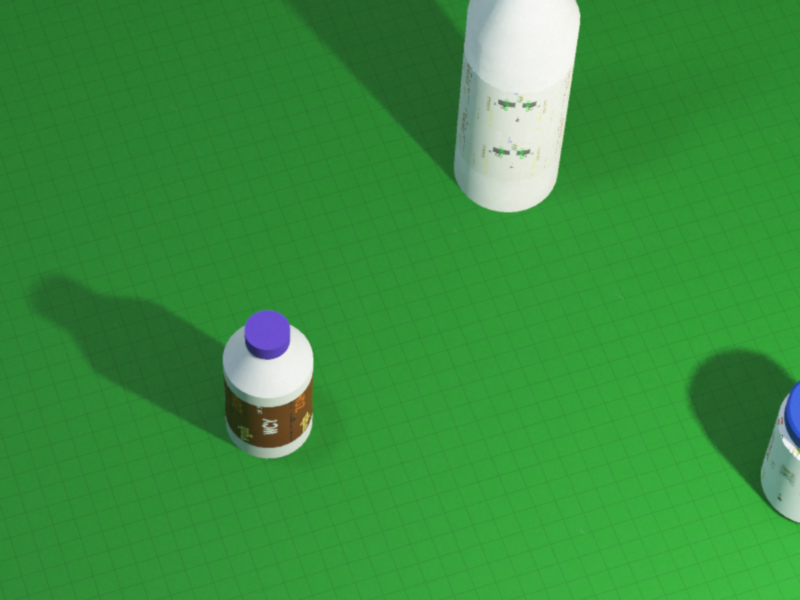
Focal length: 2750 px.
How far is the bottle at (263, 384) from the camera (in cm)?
181.2
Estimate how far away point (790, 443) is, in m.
1.806
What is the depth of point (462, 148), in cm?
196.3
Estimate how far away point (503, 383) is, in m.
1.922
